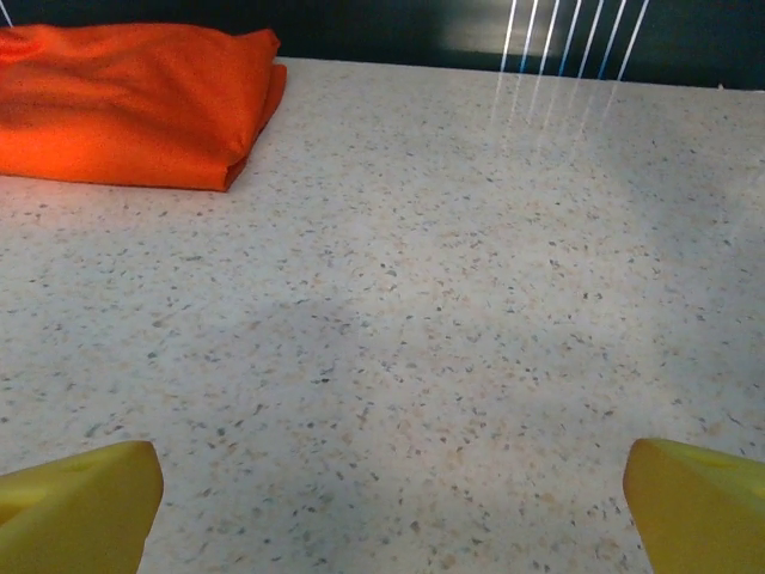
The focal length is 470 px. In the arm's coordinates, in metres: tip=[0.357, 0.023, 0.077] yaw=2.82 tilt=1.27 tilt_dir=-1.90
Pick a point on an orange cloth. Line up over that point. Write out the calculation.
Orange cloth: pixel (123, 104)
Where the gripper would land: (382, 571)
Error right in the image ≈ -0.163 m
Error up in the image ≈ 0.246 m
Image right, in the arm's axes = (cos(yaw), sin(yaw)) = (cos(2.82), sin(2.82)) = (-0.949, 0.316)
Image up, in the arm's axes = (-sin(yaw), cos(yaw)) = (-0.316, -0.949)
Move = error right · image right + error up · image up = -0.163 · (-0.949, 0.316) + 0.246 · (-0.316, -0.949) = (0.077, -0.285) m
Target = tip + move = (0.357, 0.023) + (0.077, -0.285) = (0.434, -0.262) m
Length of the move = √(0.077² + (-0.285)²) = 0.295 m
Lined up already (within 0.02 m)? 0.295 ≥ 0.02, so no
